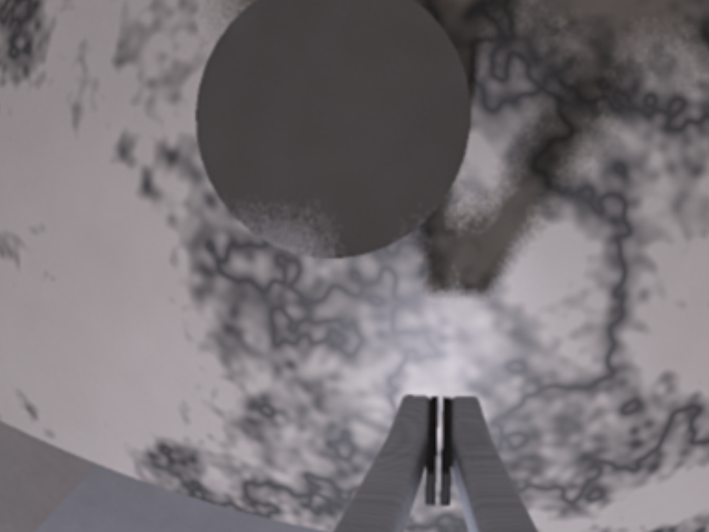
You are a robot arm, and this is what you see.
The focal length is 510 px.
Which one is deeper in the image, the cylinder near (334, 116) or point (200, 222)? Point (200, 222)
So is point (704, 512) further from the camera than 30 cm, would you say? Nope
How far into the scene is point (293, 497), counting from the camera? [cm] 19.5 cm
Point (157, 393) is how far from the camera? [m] 0.194 m
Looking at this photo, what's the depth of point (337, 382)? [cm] 17.3 cm
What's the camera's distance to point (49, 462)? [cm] 154.3 cm
